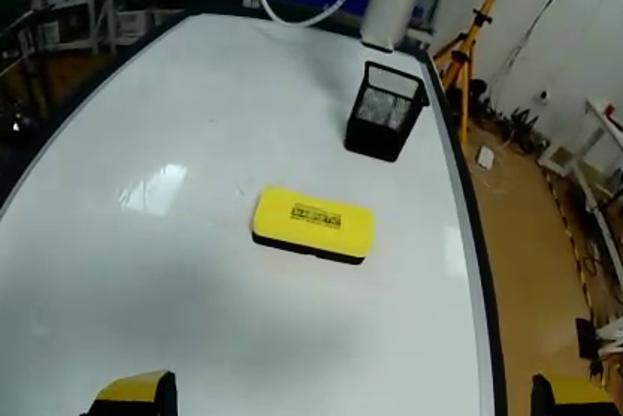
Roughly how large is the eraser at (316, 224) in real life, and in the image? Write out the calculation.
Physical size ~ 11.1 cm
Endpoints: (254, 211), (372, 237)
Size in the image = sqrt((372 - 254)**2 + (237 - 211)**2) = 121 px
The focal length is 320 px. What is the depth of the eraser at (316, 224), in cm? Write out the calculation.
Depth = focal length * physical size / size in the image = 320 * 11.1 / 121 = 29.4 cm
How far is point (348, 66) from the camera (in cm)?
53.8
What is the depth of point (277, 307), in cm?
25.5
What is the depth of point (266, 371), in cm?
22.3
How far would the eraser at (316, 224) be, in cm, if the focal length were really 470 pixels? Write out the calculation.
Depth = focal length * physical size / size in the image = 470 * 11.1 / 121 = 43.1 cm
